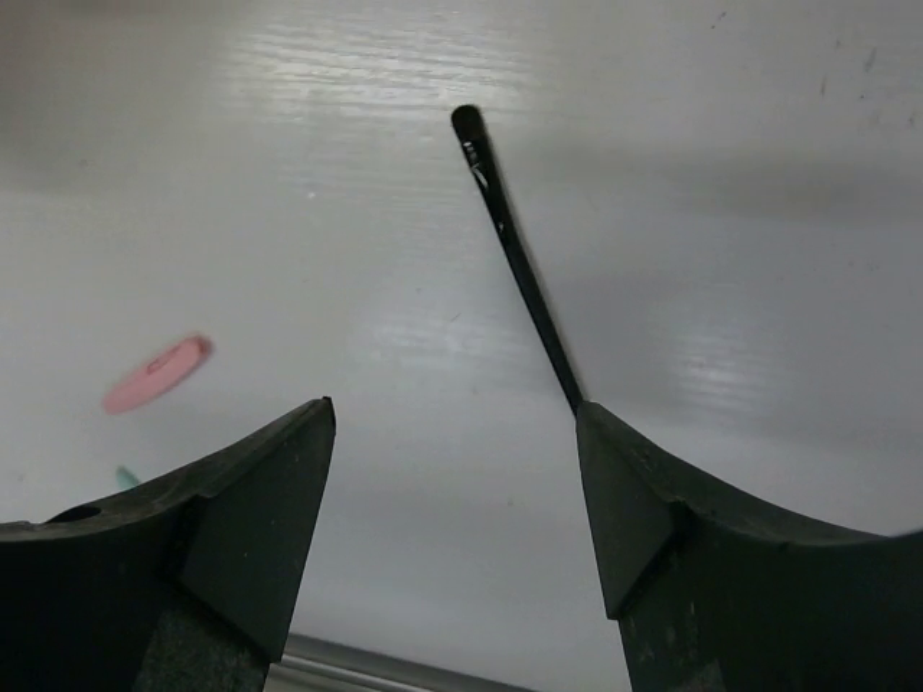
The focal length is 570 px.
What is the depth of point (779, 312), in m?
0.206
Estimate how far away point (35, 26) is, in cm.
22.0
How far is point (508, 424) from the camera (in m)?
0.251
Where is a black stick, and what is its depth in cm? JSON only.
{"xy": [512, 245], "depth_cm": 21.4}
